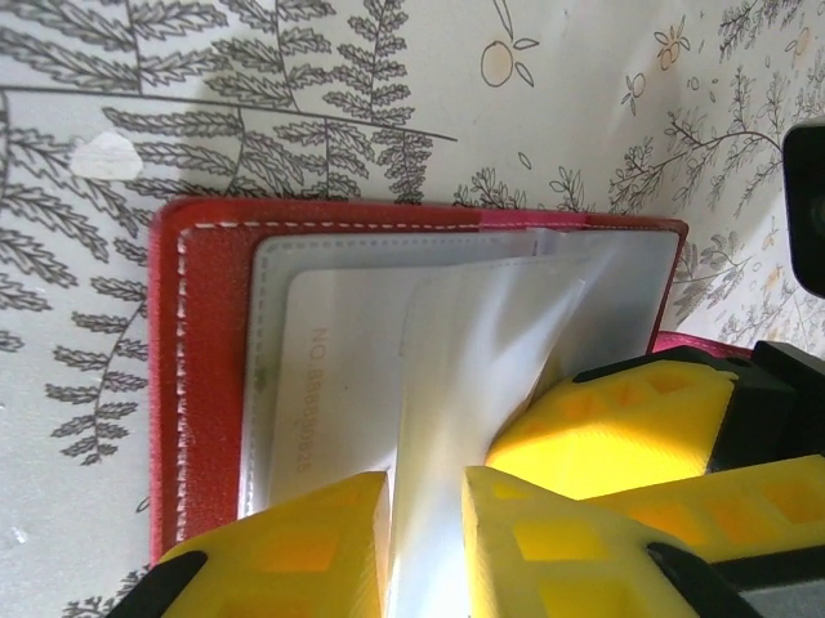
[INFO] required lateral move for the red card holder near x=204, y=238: Left
